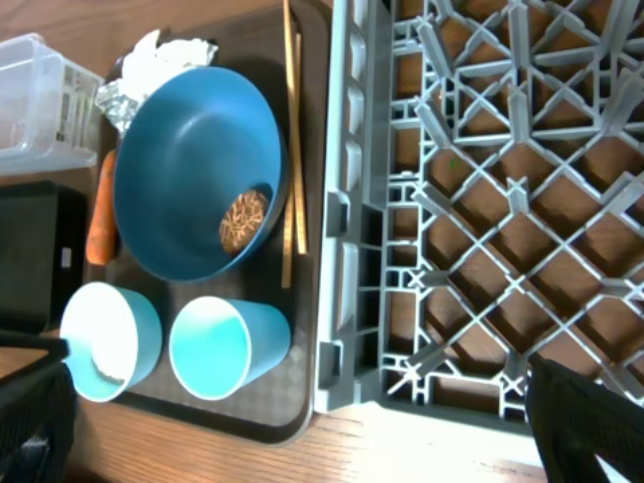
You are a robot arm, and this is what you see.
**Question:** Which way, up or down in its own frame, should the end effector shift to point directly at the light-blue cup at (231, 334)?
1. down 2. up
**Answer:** 1

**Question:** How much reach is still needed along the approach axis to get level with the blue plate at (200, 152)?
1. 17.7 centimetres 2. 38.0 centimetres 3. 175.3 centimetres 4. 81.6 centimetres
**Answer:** 2

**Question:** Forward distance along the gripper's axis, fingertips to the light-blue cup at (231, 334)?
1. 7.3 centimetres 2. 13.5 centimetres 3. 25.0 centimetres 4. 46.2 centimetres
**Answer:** 3

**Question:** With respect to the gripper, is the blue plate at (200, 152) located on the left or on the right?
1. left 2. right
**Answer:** 1

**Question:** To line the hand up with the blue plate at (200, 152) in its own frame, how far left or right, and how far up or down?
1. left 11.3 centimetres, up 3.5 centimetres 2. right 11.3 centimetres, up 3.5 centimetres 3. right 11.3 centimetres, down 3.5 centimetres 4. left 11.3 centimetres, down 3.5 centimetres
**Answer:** 4

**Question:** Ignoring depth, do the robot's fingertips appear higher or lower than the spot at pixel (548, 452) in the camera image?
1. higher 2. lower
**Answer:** 1

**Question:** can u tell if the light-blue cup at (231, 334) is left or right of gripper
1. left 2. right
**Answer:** 1

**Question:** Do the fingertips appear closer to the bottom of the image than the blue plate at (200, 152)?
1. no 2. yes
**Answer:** 2

